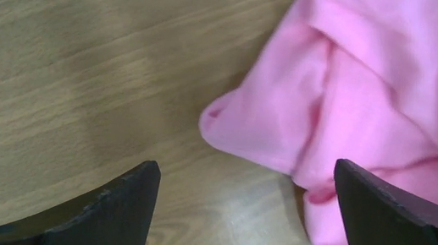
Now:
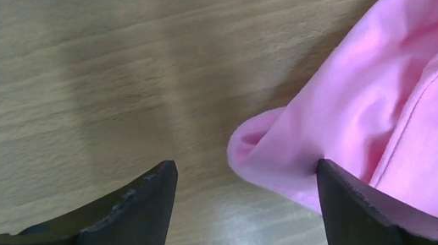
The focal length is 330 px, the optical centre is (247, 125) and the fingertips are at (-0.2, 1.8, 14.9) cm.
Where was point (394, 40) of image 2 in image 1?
[319, 22]
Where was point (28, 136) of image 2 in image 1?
[55, 128]
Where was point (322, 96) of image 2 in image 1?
[268, 72]
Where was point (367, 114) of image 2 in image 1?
[304, 83]
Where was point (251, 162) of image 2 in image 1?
[220, 133]
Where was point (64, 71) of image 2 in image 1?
[79, 74]
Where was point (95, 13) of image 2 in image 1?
[100, 28]
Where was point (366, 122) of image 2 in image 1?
[304, 89]
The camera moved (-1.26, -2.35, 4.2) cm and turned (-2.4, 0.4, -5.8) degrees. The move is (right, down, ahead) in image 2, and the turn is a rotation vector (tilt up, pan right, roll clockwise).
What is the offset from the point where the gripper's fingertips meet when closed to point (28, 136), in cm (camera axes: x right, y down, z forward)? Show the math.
Same point in image 1: (55, 128)
Lens distortion: small
With the camera's turn undone = (55, 128) rotated by (2.4, -0.4, 5.8) degrees = (53, 95)
Disparity in y = 95 − 136 = -41 px
Pixels from centre = 95 − 125 = -30 px
Depth = (focal length × move down − pixels from centre × move ahead) / disparity = (330 × (-2.35) − (-30) × 4.2) / (-41) = (-775.5 − (-126)) / (-41) = -649.5 / (-41) = 15.8 cm
Right of the camera ≈ -10.6 cm
Down from the camera ≈ 0.6 cm
From the fingertips = (right, down, depth) − fingertips = (-10.6, 0.6, 15.8) − (-0.2, 1.8, 14.9) = (-10.4, -1.2, 0.9) cm
Between the fingers? no
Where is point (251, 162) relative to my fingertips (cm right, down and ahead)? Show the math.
Same point in image 1: (220, 133)
Lens distortion: small
With the camera's turn undone = (220, 133) rotated by (2.4, -0.4, 5.8) degrees = (218, 116)
Disparity in y = 116 − 162 = -46 px
Pixels from centre = 116 − 125 = -9 px
Depth = (focal length × move down − pixels from centre × move ahead) / disparity = (330 × (-2.35) − (-9) × 4.2) / (-46) = (-775.5 − (-37.8)) / (-46) = -737.7 / (-46) = 16.0 cm
Right of the camera = (x − centre x) × depth / focal length = (251 − 247) × 16.0 / 330 = 0.2 cm
Down from the camera = (y − centre y) × depth / focal length = (162 − 125) × 16.0 / 330 = 1.8 cm
From the fingertips = (right, down, depth) − fingertips = (0.2, 1.8, 16.0) − (-0.2, 1.8, 14.9) = (0.4, 0.0, 1.1) cm
Between the fingers? maybe
